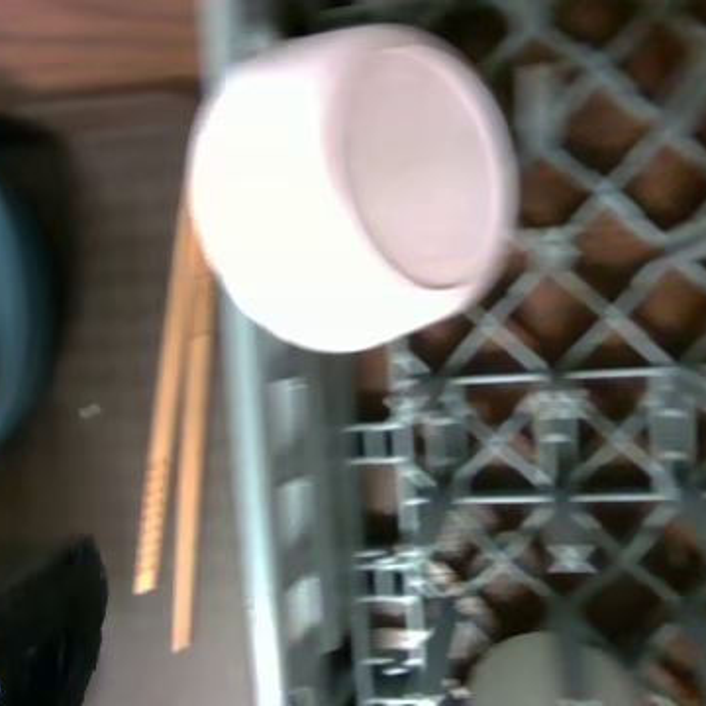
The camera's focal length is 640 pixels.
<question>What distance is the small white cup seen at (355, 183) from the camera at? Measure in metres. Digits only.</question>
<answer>0.194</answer>
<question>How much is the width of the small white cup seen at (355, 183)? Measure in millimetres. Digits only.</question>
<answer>116</answer>
